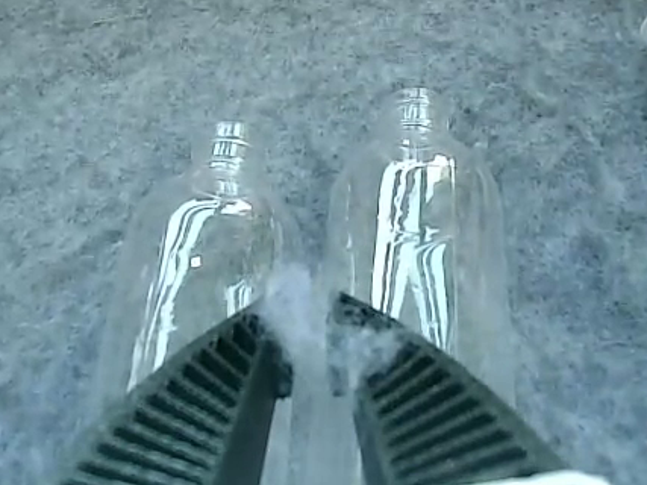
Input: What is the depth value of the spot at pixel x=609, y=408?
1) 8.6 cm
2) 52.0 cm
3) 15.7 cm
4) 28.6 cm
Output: 3
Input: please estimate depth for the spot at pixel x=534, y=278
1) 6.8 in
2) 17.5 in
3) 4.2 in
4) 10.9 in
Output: 1
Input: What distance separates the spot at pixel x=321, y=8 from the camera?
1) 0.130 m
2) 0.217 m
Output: 2
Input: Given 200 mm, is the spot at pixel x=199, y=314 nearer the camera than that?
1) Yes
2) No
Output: 1
